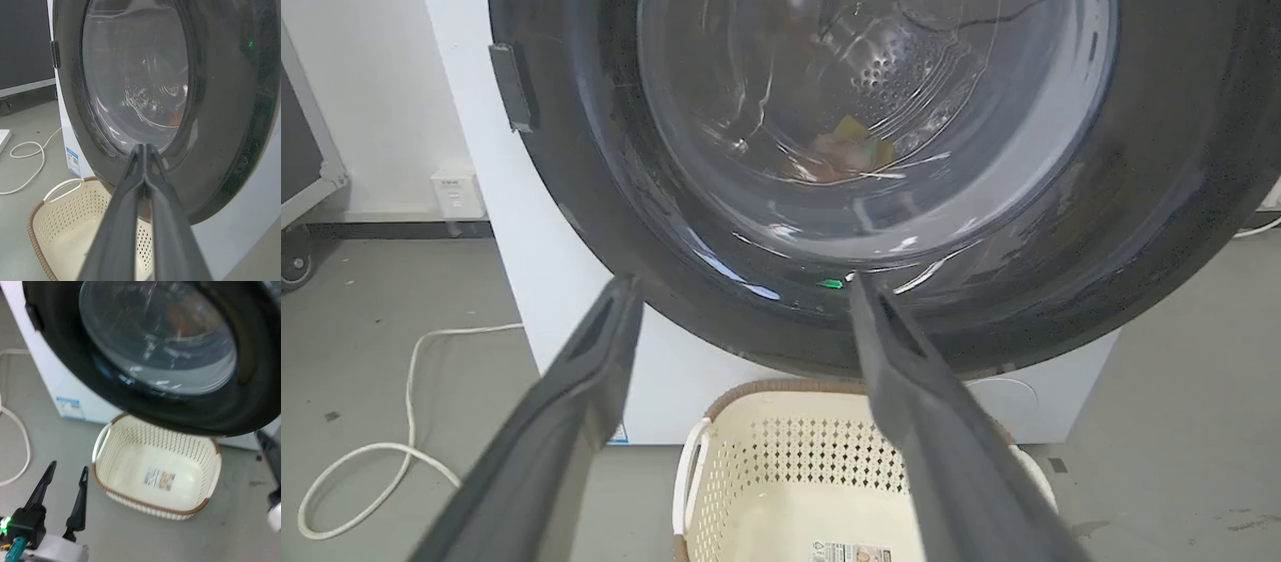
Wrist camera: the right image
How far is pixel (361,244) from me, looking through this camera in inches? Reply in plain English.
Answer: Pixel (361,244) has a depth from the camera of 43.6 inches.
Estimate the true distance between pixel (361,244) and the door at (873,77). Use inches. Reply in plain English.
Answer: The distance from pixel (361,244) to the door at (873,77) is 48.8 inches.
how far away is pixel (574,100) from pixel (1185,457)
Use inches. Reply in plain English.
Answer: A straight line from pixel (1185,457) to pixel (574,100) would be 32.1 inches long.
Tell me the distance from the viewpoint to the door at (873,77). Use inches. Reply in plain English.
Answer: The distance between the lens and the door at (873,77) is 16.8 inches.
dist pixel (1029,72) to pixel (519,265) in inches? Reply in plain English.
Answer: The estimated distance from pixel (519,265) to pixel (1029,72) is 18.6 inches.
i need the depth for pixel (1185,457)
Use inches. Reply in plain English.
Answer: In this image, the depth of pixel (1185,457) is roughly 26.6 inches.
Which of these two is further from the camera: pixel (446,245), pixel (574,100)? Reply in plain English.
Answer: Comparing how far pixel (446,245) and pixel (574,100) are from the camera, the farther is pixel (446,245).
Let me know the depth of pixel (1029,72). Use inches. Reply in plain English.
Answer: From the viewpoint of this photo, pixel (1029,72) is 15.9 inches away.
